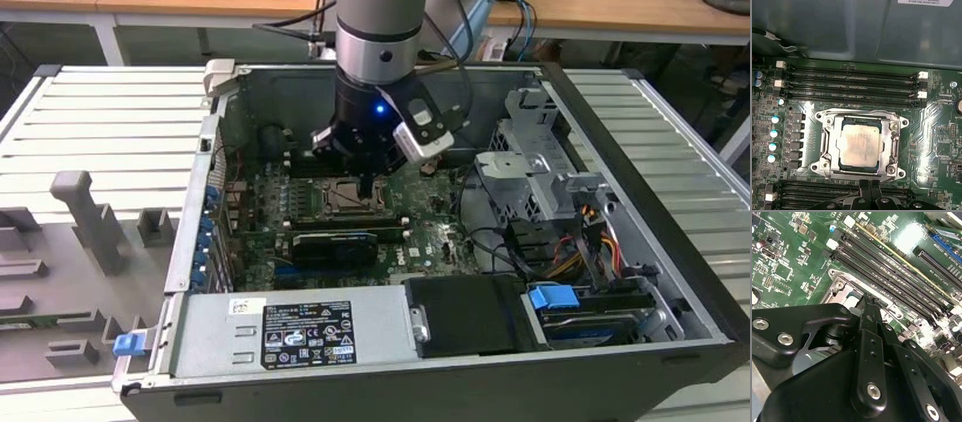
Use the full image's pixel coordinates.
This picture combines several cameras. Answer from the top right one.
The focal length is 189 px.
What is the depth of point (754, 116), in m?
0.205
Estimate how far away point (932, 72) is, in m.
0.209
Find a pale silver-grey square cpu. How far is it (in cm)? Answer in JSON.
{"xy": [860, 148], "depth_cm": 19.7}
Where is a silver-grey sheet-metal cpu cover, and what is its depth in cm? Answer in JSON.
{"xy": [892, 142], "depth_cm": 19.9}
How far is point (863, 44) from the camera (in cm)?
16.8
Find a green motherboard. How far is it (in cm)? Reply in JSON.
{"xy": [935, 128], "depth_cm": 20.6}
